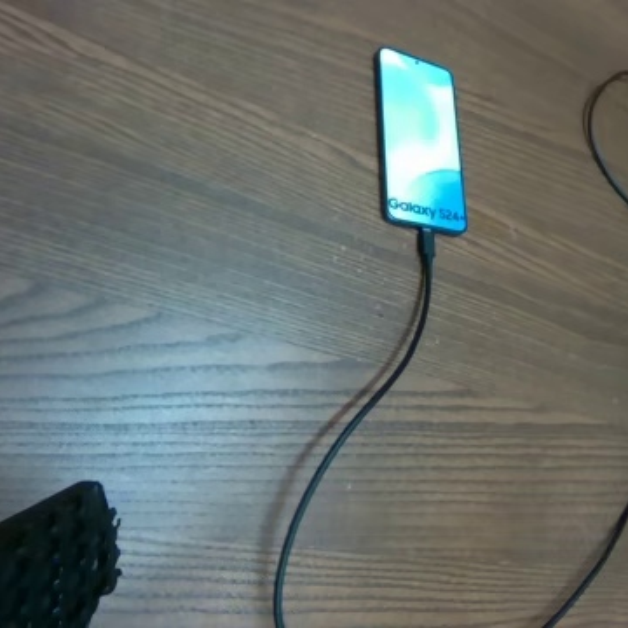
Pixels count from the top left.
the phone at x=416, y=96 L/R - right
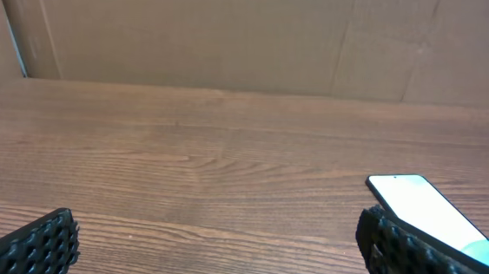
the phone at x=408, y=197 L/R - right
